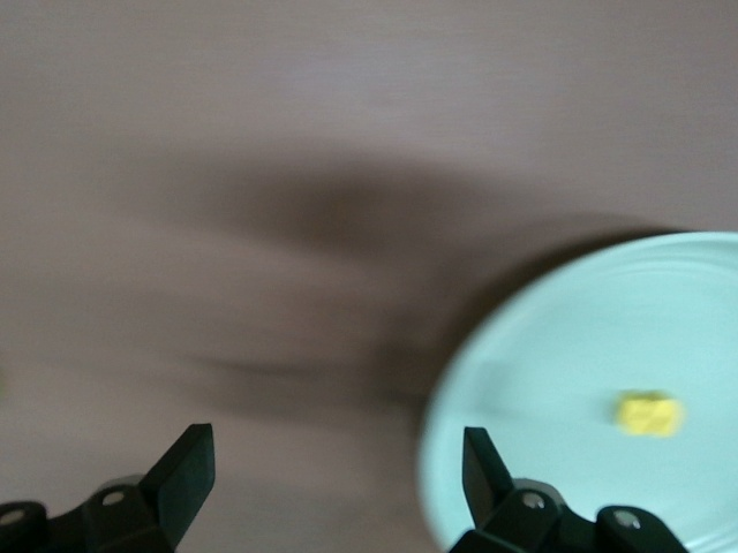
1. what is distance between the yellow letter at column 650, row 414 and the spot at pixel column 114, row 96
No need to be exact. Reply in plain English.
The direct distance between the yellow letter at column 650, row 414 and the spot at pixel column 114, row 96 works out to 26 centimeters.
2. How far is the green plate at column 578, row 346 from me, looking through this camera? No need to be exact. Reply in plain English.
The green plate at column 578, row 346 appears at a camera distance of 19 centimeters.
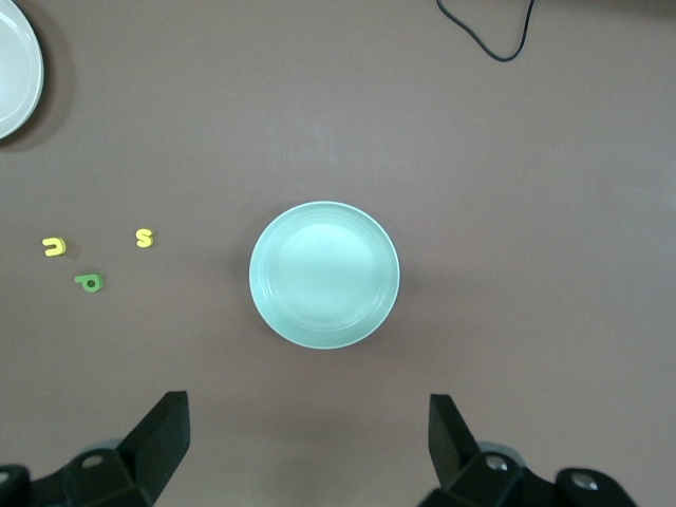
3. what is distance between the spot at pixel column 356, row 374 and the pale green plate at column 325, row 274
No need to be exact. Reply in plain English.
The direct distance between the spot at pixel column 356, row 374 and the pale green plate at column 325, row 274 works out to 15 centimeters.
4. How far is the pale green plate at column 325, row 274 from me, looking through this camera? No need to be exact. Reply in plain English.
The pale green plate at column 325, row 274 appears at a camera distance of 56 centimeters.
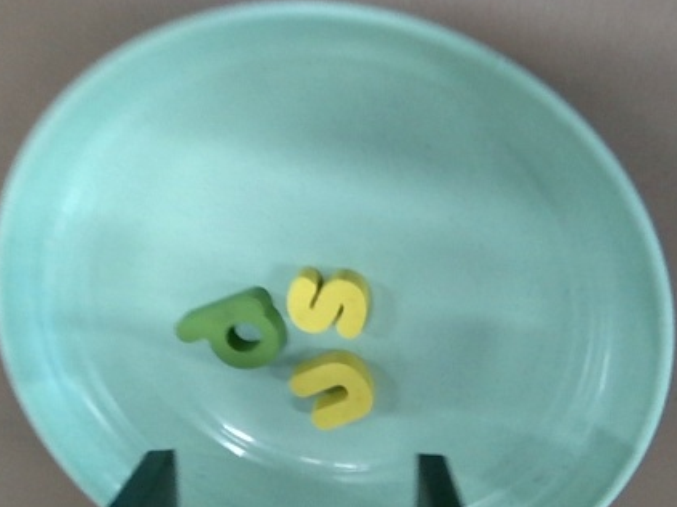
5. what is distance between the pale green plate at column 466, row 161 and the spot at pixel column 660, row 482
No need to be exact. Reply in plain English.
The direct distance between the pale green plate at column 466, row 161 and the spot at pixel column 660, row 482 works out to 13 centimeters.
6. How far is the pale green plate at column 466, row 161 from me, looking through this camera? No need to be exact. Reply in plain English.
The pale green plate at column 466, row 161 appears at a camera distance of 17 centimeters.
